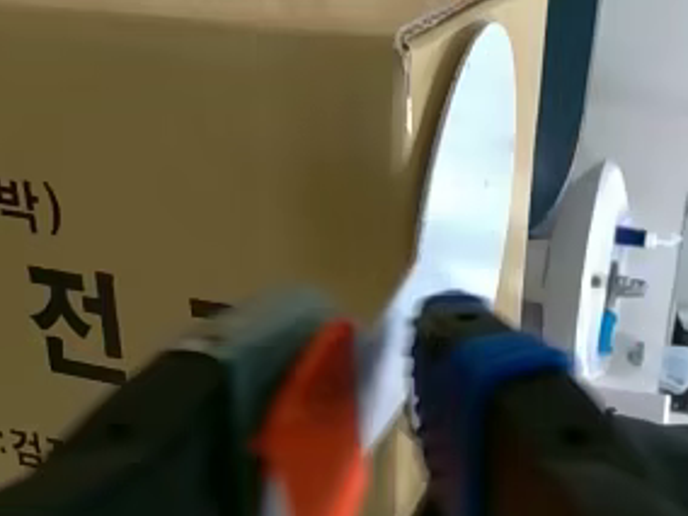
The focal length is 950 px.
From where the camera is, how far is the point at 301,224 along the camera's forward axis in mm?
133

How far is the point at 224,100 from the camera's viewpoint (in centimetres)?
13.0

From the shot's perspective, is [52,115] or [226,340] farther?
[52,115]

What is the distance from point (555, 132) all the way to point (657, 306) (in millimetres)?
2160

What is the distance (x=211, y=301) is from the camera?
145 millimetres

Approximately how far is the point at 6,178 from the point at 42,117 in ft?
0.044

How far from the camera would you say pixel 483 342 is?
0.099 meters

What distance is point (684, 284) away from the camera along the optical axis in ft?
9.749

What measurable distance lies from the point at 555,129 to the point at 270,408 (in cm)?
53.3

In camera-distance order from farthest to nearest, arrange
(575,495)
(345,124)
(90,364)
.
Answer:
(90,364)
(345,124)
(575,495)

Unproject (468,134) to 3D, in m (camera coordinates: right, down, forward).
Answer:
(0.019, -0.019, 0.145)

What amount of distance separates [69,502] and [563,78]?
56.2 cm

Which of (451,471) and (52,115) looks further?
(52,115)

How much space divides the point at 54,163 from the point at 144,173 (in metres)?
0.015

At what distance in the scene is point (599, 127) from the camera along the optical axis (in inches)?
109.92

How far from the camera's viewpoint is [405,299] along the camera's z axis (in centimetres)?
13.2

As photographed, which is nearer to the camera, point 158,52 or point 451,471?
point 451,471

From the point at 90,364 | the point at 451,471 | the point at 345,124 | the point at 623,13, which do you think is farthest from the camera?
the point at 623,13

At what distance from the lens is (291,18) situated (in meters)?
0.125

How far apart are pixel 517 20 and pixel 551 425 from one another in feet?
0.336

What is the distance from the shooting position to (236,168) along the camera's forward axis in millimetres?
134

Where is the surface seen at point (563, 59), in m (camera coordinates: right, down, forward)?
(0.139, -0.125, 0.593)

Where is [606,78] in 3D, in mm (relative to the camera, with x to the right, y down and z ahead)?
(747, -509, 2646)
